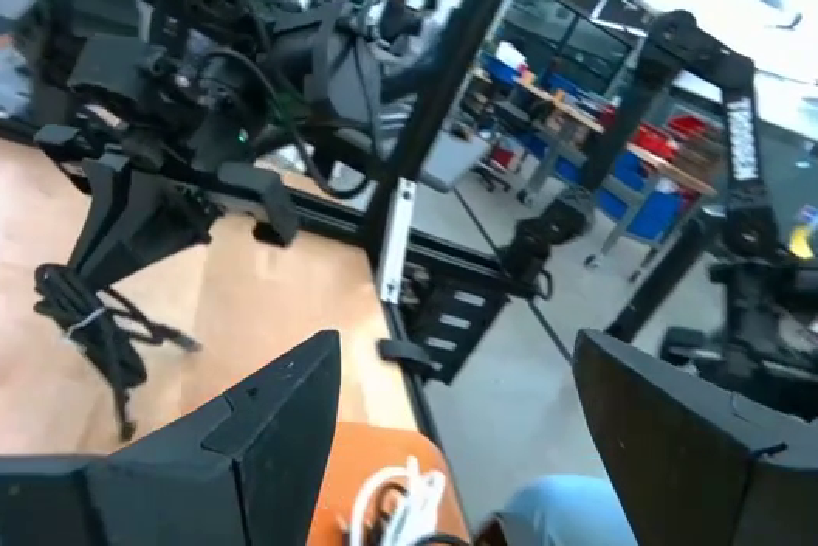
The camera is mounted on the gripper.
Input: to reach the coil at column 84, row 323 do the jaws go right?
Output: no
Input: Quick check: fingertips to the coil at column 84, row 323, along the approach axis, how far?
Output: approx. 12.1 cm
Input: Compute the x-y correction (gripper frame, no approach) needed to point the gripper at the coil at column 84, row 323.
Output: left 16.7 cm, down 5.0 cm
